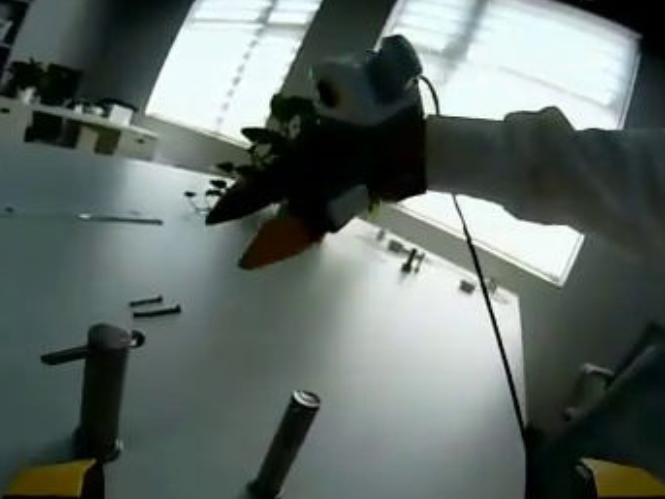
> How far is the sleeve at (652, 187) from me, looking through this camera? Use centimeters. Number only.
23
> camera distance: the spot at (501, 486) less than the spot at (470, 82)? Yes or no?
yes
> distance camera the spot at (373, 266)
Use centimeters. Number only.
96
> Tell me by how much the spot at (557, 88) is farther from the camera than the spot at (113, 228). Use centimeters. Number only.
168
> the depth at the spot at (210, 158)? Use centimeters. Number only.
341
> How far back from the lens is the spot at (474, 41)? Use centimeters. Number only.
240
